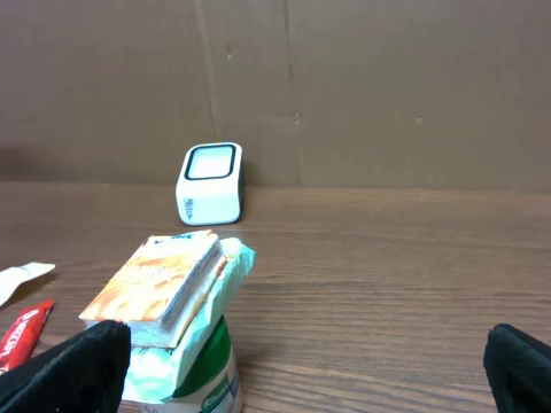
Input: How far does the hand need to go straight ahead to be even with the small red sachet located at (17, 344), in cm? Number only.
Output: 18
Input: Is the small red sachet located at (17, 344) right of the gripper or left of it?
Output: left
